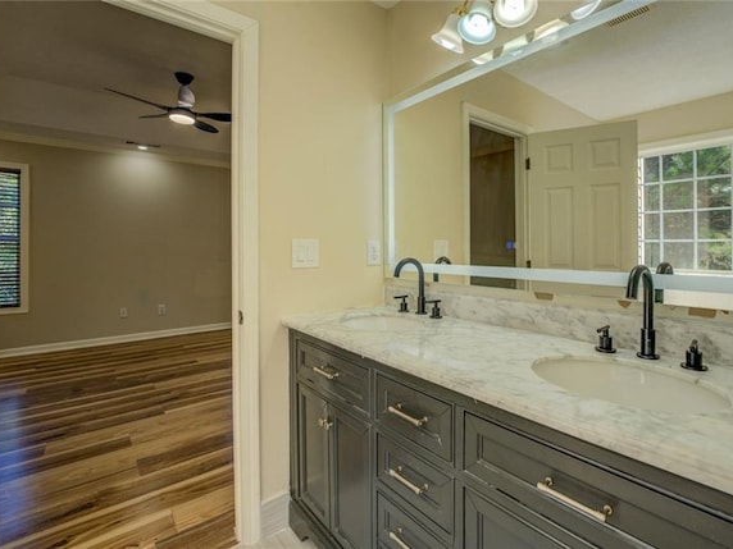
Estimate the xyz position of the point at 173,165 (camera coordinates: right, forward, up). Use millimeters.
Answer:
(-2743, 5303, 1555)

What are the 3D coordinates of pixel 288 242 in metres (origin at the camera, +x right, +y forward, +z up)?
(-0.34, 1.65, 0.14)

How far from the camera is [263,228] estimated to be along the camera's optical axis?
1574mm

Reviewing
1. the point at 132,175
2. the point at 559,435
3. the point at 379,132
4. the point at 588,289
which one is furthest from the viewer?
the point at 132,175

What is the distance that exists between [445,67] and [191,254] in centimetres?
491

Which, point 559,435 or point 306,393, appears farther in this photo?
point 306,393

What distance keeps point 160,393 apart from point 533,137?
339 cm

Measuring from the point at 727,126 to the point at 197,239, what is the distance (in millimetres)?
5793

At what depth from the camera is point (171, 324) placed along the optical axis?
5.39 m

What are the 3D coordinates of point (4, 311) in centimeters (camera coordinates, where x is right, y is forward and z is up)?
(-406, 422, -42)

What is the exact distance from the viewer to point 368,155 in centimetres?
191

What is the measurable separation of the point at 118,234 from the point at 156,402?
2.93 meters

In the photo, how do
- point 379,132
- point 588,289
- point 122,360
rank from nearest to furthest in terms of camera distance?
point 588,289 < point 379,132 < point 122,360

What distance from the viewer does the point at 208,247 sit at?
223 inches

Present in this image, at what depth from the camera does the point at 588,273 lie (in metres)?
1.21

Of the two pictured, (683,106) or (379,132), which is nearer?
(683,106)

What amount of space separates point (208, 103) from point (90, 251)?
2481mm

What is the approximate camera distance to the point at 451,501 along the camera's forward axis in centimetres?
89

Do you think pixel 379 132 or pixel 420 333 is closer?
pixel 420 333

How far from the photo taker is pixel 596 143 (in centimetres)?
120

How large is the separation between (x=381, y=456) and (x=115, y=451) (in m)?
2.00

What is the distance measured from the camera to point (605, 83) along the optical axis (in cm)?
117

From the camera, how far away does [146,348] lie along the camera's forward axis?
4679mm
